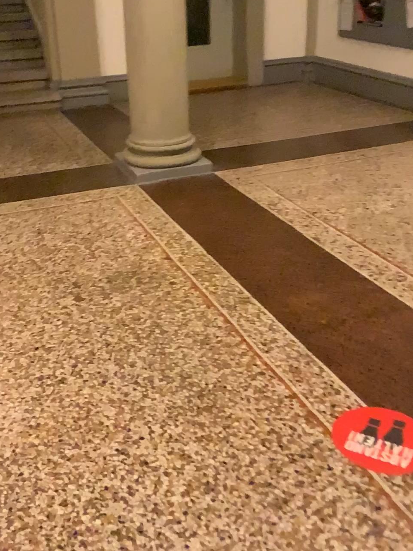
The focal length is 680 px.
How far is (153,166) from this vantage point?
170 inches

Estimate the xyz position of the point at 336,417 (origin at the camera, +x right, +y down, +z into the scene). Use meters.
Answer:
(0.41, 0.44, 2.20)

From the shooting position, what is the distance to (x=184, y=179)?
4.29 meters

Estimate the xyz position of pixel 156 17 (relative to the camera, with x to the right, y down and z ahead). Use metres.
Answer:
(-0.30, -1.55, 3.99)

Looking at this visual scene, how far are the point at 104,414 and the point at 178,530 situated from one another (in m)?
0.53

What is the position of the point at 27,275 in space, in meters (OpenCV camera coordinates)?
(-0.82, 0.00, 3.09)

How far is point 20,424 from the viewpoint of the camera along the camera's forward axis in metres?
2.17

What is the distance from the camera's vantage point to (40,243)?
3425 millimetres

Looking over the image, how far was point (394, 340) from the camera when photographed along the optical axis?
8.54 feet

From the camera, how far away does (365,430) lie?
215cm

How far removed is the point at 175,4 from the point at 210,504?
3099 millimetres

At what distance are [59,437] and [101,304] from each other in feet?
2.71

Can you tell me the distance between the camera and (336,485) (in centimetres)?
196

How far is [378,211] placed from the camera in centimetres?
375

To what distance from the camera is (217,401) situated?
228 cm

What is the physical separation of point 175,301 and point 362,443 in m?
1.06

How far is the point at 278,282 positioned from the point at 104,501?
1.42 metres

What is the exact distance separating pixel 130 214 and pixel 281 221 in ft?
2.73
